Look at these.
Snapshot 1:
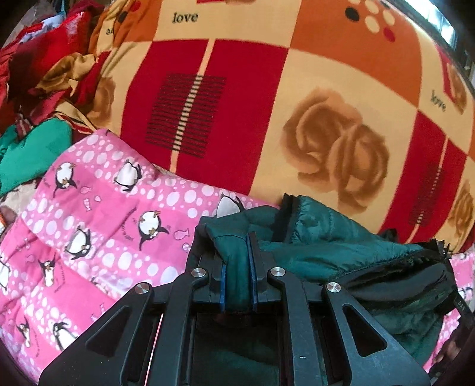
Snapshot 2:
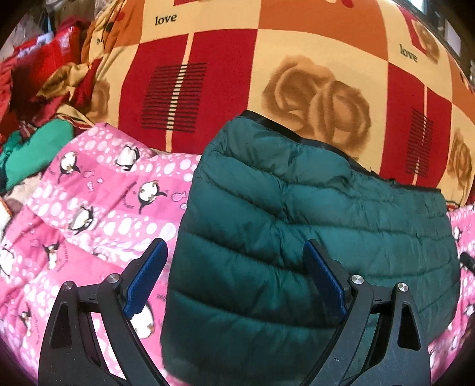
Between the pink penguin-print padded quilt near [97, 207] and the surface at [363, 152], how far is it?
~44.0 cm
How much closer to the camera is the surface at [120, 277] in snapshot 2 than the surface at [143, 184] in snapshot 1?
18.8 cm
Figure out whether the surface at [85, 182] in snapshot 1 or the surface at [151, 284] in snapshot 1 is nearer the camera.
the surface at [151, 284] in snapshot 1
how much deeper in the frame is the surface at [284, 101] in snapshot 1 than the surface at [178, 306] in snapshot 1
~18.3 cm
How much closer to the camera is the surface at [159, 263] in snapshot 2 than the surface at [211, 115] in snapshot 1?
16.7 cm
